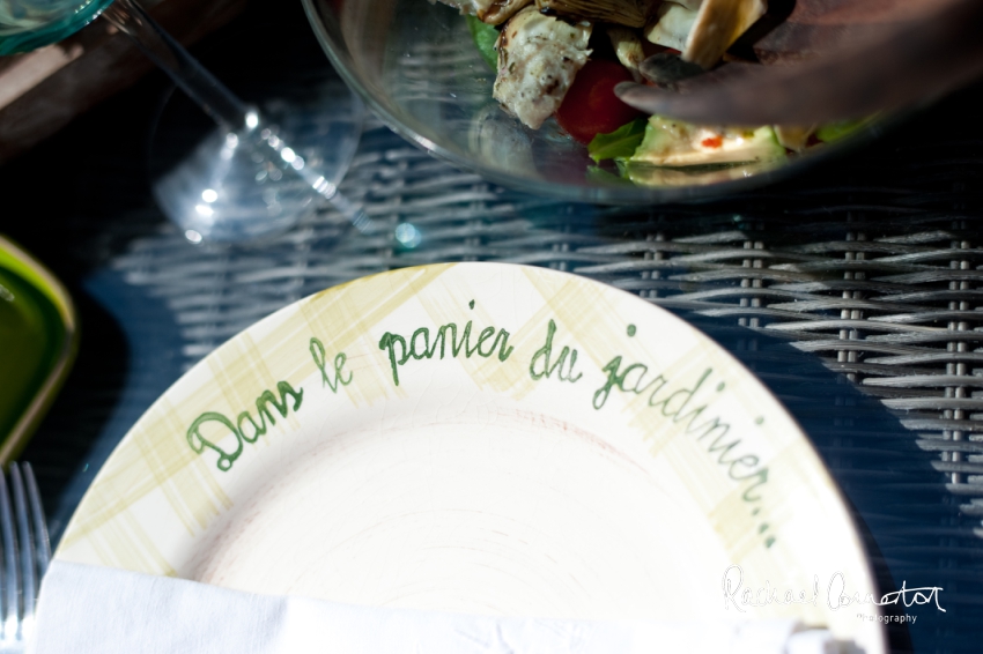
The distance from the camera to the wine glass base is 42.9 centimetres.
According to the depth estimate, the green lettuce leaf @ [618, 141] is 31.5 centimetres from the camera.
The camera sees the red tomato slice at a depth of 31.5 centimetres.
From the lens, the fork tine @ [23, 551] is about 36.5 centimetres away.
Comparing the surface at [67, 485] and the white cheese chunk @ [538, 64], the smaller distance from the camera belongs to the white cheese chunk @ [538, 64].
